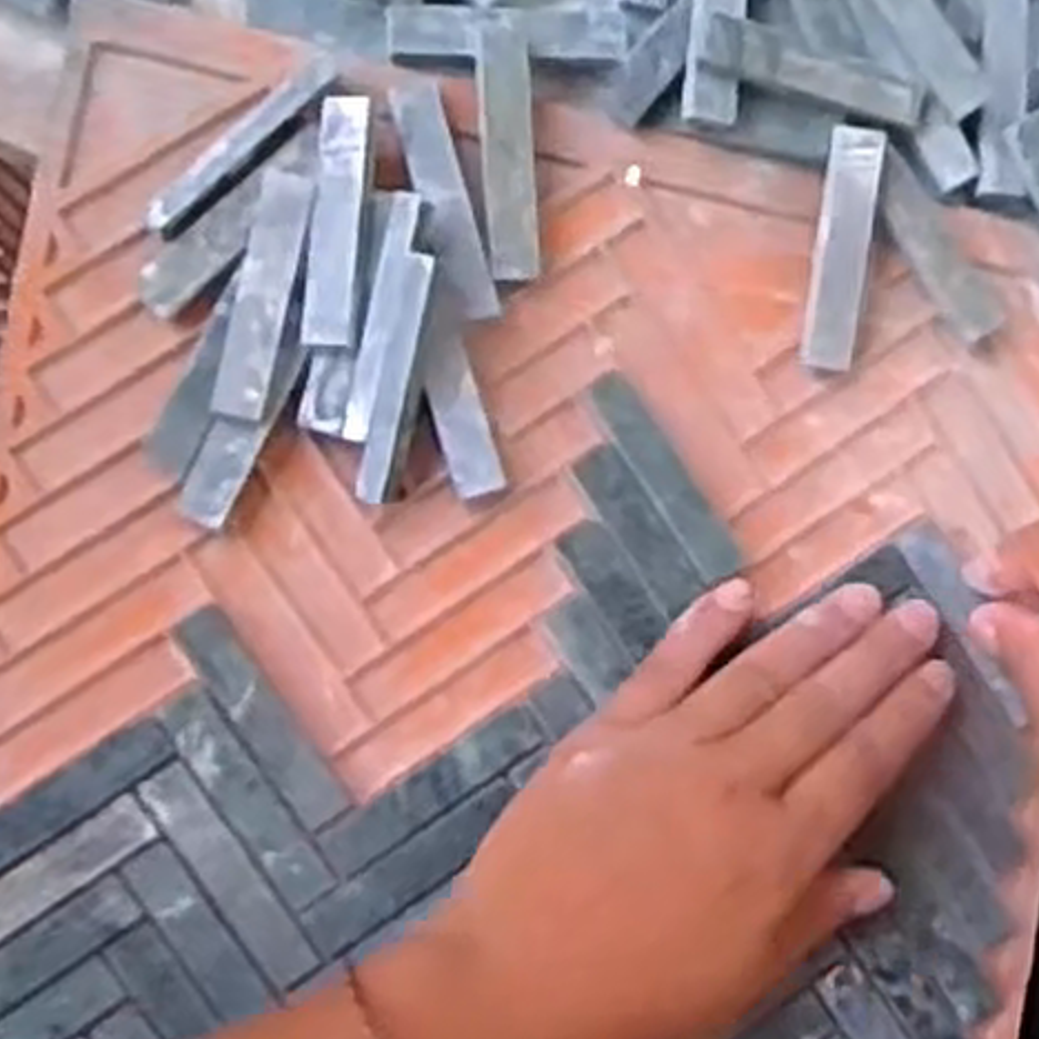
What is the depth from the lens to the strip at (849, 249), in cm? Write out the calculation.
Edges: (861, 127), (825, 375)
Actual size parallel to the image plane ≈ 6.7 cm
Apparent size = √((861 − 825)² + (375 − 127)²) = 251 px
Focal length ≈ 1690 px
Depth = focal length × actual size ÷ apparent size = 1690 × 6.7 ÷ 251 = 45.1 cm
